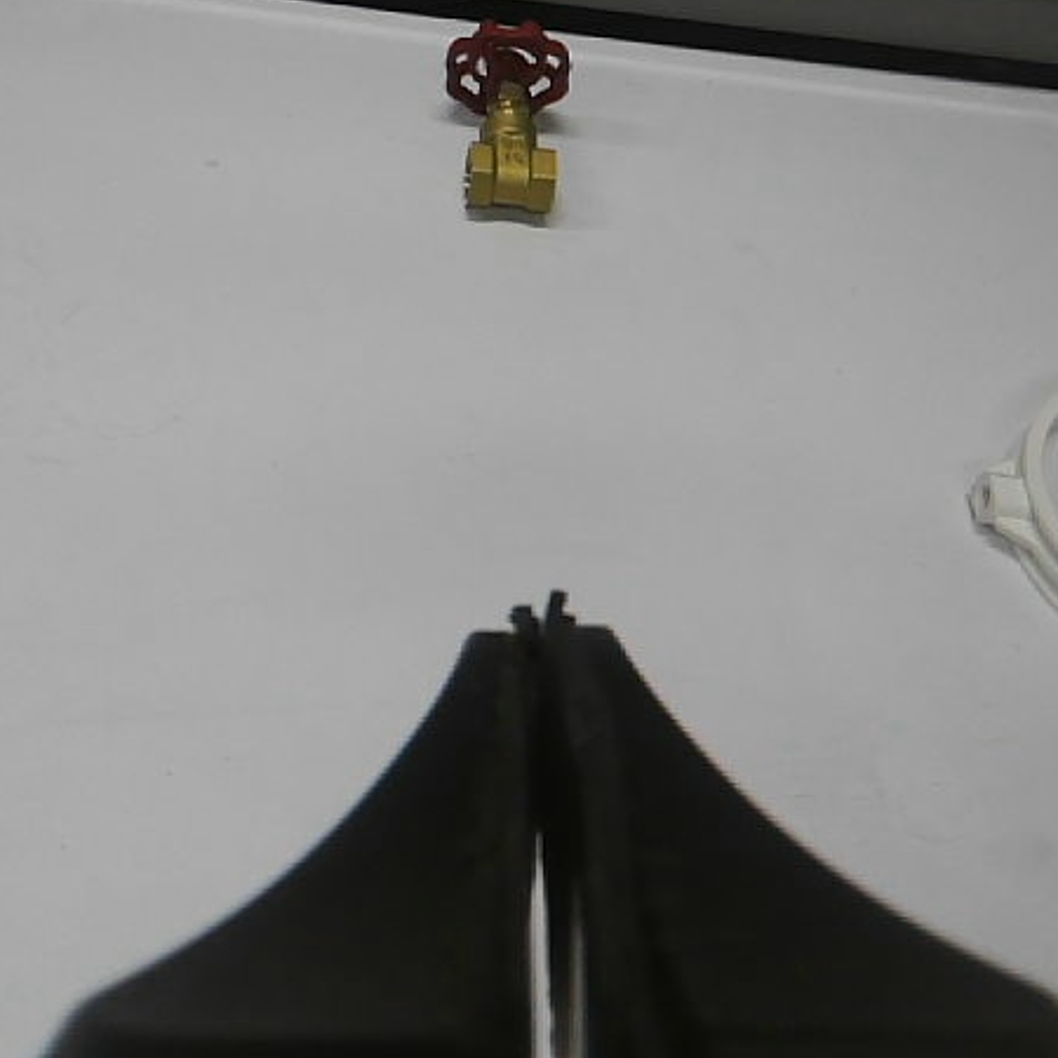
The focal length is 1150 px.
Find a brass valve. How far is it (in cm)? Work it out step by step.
Pixel: (509, 71)
Edges: (500, 206), (510, 29)
Size in the image = sqrt((510 - 500)**2 + (206 - 29)**2) = 177 px
Real size ~ 7.2 cm
Depth = focal length * real size / size in the image = 1150 * 7.2 / 177 = 46.8 cm
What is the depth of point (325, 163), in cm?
46.7
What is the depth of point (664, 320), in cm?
44.5
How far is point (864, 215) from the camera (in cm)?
50.4
